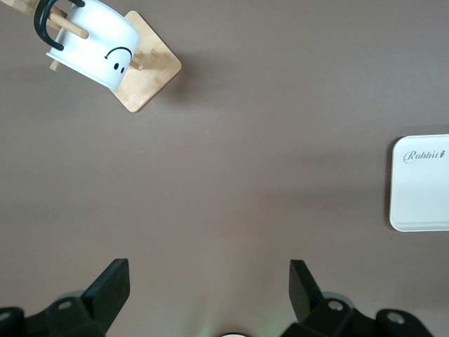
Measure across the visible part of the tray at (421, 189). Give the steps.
Actual size ≈ 22.3 cm
Opposite edges: (418, 135), (418, 232)
Size in the image = 232 - 135 = 97 px
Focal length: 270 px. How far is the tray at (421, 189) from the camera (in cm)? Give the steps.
Depth = focal length · actual size / size in the image = 270 · 22.3 / 97 = 62.1 cm
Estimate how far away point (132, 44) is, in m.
0.367
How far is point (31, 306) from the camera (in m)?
0.733
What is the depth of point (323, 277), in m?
0.664
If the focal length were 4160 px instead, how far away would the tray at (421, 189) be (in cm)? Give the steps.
Depth = focal length · actual size / size in the image = 4160 · 22.3 / 97 = 956.4 cm
